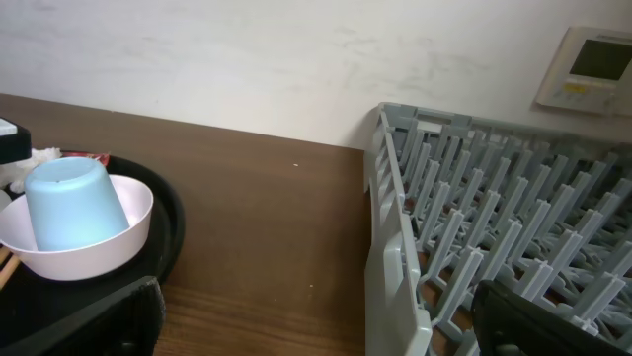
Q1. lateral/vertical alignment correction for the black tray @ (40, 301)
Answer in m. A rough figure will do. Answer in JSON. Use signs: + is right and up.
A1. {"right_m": -0.23, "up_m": -0.13}

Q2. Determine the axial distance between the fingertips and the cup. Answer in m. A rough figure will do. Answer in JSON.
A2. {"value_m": 0.16}

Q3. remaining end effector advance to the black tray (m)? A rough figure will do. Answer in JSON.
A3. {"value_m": 0.12}

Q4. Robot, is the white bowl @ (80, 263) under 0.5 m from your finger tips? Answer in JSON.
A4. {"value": true}

